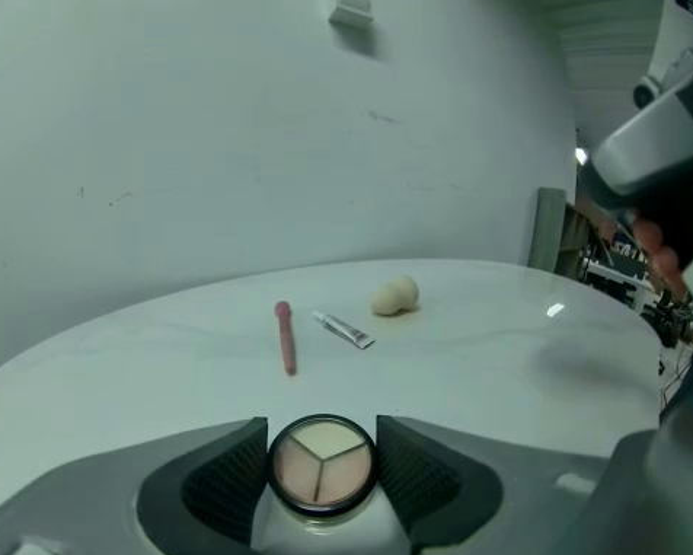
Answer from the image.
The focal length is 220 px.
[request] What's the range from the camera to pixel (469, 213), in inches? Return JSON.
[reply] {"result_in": 25.9}
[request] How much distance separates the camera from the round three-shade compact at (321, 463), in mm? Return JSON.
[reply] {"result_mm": 76}
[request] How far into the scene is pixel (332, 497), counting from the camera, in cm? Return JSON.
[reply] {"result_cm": 6.2}
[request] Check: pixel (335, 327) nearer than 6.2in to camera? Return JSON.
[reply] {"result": false}
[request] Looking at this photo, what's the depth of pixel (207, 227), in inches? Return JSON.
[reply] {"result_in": 13.8}
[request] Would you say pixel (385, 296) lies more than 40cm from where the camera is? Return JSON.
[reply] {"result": false}
